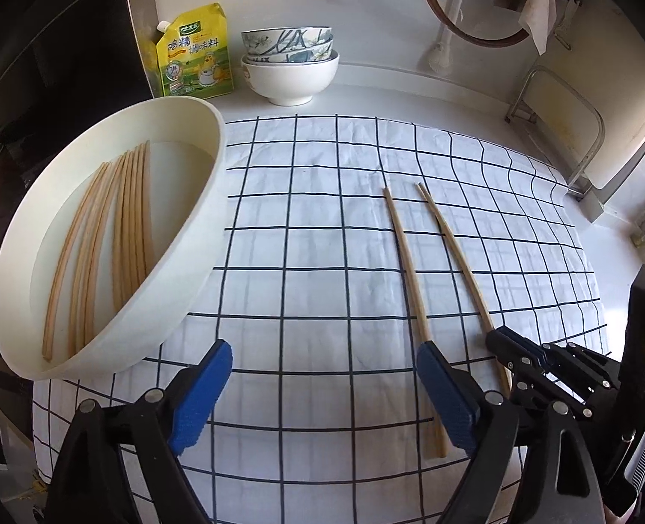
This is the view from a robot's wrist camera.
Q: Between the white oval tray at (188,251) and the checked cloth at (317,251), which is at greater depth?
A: The checked cloth, it's more distant.
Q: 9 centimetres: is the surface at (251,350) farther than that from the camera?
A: Yes
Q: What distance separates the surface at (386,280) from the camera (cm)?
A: Approximately 19.8 centimetres.
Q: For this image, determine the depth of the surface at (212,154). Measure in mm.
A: Its depth is about 223 millimetres.
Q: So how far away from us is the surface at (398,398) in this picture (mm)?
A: The depth is 155 millimetres.
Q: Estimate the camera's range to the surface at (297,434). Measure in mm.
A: About 141 millimetres from the camera.
